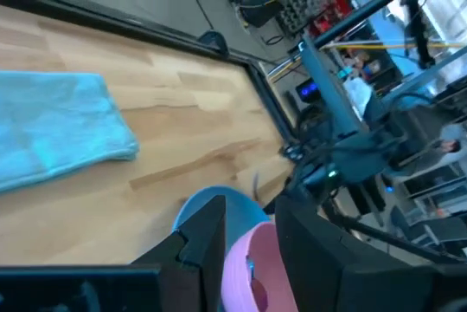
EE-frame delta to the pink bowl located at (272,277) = Right 5.7 centimetres, down 24.7 centimetres, forward 22.9 centimetres.
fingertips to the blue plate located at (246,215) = 35.1 centimetres.
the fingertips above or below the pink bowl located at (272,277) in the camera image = Above.
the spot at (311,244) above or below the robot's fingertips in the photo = Below.
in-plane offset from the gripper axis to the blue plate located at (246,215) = Right 2.0 centimetres, down 18.4 centimetres.
